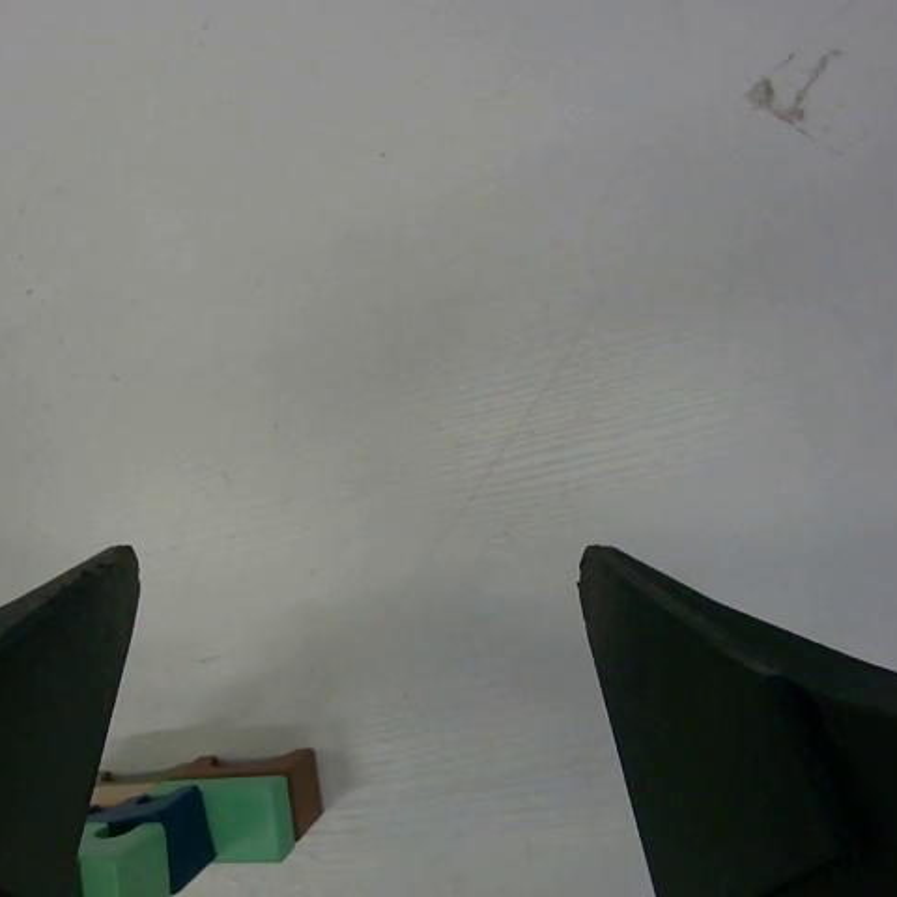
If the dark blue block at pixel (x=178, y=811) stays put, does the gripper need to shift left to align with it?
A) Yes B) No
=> A
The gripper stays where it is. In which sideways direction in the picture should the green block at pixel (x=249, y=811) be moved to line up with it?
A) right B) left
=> A
